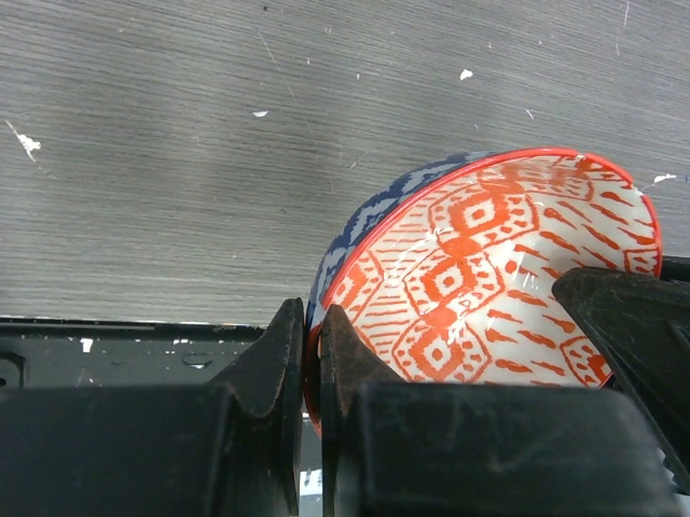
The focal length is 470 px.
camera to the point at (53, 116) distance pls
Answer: 24.1 cm
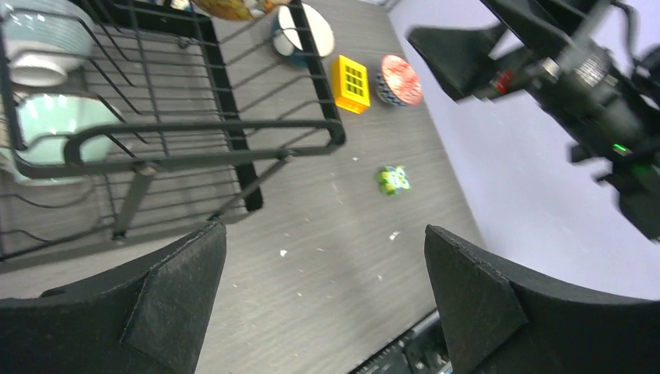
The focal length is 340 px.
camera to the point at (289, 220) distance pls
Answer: 50.5 cm
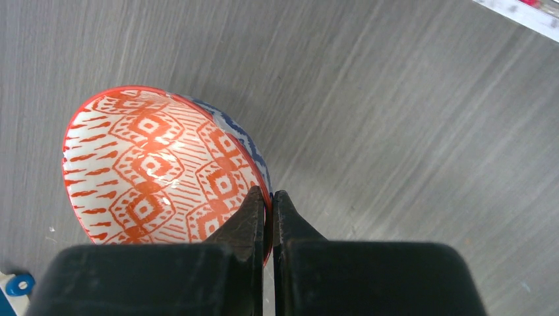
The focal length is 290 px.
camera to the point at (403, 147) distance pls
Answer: 20.9 cm
